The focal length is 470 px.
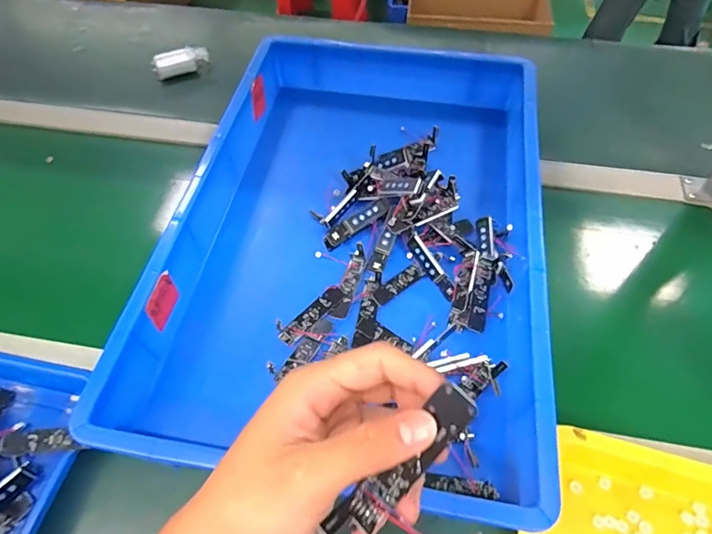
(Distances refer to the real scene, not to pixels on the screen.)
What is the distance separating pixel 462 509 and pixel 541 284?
0.20 meters

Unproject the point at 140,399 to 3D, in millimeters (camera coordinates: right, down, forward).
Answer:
(-194, 120, 420)

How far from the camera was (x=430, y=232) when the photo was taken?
0.52m

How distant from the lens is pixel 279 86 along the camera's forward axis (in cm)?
68.1

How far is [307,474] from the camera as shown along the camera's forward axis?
0.610 feet

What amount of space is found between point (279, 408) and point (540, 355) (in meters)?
0.25

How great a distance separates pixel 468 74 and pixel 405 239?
284 mm

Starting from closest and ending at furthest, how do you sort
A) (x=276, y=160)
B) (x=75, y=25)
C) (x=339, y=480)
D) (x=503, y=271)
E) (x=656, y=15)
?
(x=339, y=480) < (x=503, y=271) < (x=276, y=160) < (x=75, y=25) < (x=656, y=15)

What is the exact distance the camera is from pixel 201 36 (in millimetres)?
855

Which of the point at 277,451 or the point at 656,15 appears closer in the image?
the point at 277,451

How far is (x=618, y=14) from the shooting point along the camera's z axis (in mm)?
1768

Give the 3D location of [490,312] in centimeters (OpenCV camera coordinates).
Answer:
(13.5, 4.6, 47.0)

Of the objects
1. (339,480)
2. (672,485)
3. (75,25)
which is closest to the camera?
(339,480)

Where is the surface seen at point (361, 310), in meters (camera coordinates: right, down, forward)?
(0.005, 0.045, 0.479)

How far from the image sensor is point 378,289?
1.607ft

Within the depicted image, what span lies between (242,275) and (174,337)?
9.8cm

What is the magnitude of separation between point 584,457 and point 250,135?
1.714ft

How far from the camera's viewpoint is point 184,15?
2.766 feet

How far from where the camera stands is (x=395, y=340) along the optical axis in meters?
0.46

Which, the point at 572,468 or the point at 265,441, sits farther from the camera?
the point at 572,468

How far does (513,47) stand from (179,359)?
0.84 meters

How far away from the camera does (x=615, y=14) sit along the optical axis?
177.0cm

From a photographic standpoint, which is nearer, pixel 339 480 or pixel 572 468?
pixel 339 480
